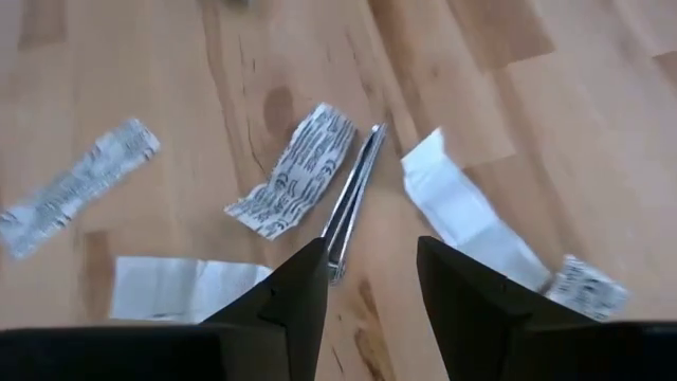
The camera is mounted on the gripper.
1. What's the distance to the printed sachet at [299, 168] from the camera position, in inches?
The printed sachet at [299, 168] appears at a camera distance of 6.5 in.
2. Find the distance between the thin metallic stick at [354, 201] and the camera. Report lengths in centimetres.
From the lens, the thin metallic stick at [354, 201] is about 16.4 cm away.
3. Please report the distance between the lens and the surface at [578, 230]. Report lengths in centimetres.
In camera coordinates, the surface at [578, 230] has a depth of 15.5 cm.
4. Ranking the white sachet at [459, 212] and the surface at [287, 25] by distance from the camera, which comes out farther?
In this photo, of the white sachet at [459, 212] and the surface at [287, 25], the more distant one is the surface at [287, 25].
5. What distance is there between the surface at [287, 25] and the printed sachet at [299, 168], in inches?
The direct distance between the surface at [287, 25] and the printed sachet at [299, 168] works out to 3.7 in.
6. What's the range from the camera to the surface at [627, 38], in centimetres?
The distance from the camera to the surface at [627, 38] is 18.3 cm.
